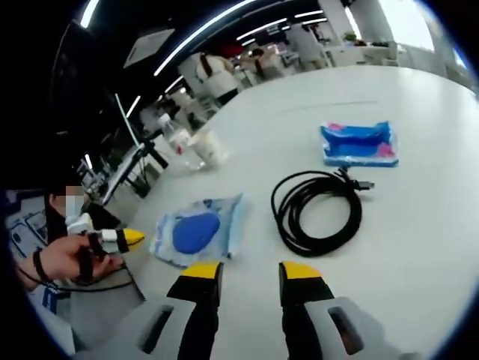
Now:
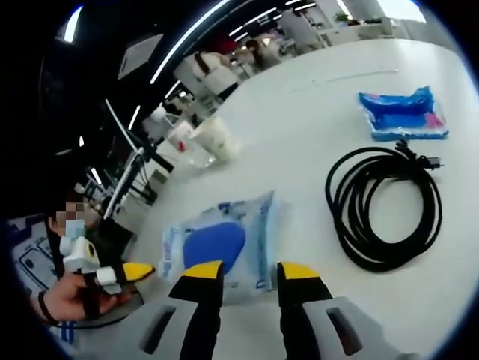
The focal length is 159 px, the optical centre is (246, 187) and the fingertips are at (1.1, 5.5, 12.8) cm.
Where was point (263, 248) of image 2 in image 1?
[229, 232]
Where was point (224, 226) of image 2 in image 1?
[206, 216]
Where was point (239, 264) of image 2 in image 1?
[212, 243]
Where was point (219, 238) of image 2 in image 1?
[201, 224]
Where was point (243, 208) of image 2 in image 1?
[220, 204]
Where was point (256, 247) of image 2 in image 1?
[225, 231]
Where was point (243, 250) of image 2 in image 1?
[216, 233]
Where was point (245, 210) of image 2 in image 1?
[221, 205]
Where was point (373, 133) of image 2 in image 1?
[324, 159]
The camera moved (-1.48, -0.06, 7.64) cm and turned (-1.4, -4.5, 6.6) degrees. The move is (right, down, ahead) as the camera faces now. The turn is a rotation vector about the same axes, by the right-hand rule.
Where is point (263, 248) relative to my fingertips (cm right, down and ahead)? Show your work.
In image 1: (229, 232)
Lens distortion: too large to triangulate
Estimated depth ≈ 13.5 cm
Right of the camera ≈ 1.5 cm
Down from the camera ≈ 5.5 cm
From the fingertips = (right, down, depth) − fingertips = (1.5, 5.5, 13.5) − (1.1, 5.5, 12.8) = (0.4, 0.0, 0.7) cm
If I closed now, would that point be between the fingertips? maybe
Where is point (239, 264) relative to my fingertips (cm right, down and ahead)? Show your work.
In image 1: (212, 243)
Lens distortion: too large to triangulate
Estimated depth ≈ 14.7 cm
Right of the camera ≈ -0.7 cm
Down from the camera ≈ 7.8 cm
From the fingertips = (right, down, depth) − fingertips = (-0.7, 7.8, 14.7) − (1.1, 5.5, 12.8) = (-1.8, 2.3, 1.9) cm
If I closed now, would that point be between the fingertips? no
